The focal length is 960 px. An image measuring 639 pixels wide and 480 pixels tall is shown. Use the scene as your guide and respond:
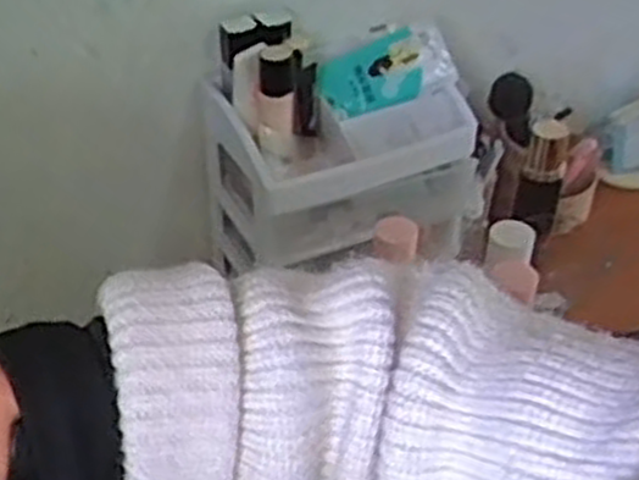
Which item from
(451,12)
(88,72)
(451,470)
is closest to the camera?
(451,470)

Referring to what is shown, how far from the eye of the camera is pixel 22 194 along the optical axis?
3.359 ft

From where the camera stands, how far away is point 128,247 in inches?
43.54

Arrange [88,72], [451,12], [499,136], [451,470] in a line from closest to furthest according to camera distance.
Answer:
[451,470] < [88,72] < [499,136] < [451,12]

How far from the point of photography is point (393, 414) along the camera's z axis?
35.9cm

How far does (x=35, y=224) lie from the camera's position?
1.05 meters

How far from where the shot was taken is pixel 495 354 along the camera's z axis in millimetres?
365

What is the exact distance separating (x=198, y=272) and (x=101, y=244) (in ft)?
2.39

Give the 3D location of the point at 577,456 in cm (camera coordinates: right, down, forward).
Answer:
(8.2, 7.0, 32.2)

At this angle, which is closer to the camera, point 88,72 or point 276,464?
point 276,464

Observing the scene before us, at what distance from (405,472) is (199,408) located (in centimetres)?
7.9

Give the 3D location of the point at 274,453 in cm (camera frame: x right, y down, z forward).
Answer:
(-1.7, 8.2, 36.6)

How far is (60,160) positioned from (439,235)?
41.7 cm

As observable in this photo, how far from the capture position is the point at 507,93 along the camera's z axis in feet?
3.72

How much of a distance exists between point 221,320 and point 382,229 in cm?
56.8

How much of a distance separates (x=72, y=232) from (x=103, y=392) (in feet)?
2.46

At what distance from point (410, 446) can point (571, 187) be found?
3.100 feet

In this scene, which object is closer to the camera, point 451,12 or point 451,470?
point 451,470

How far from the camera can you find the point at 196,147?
3.498 ft

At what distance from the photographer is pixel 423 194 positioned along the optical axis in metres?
1.03

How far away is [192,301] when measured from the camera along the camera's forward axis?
37.5 centimetres

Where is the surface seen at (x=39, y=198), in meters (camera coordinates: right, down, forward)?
(-0.308, -0.047, 1.034)
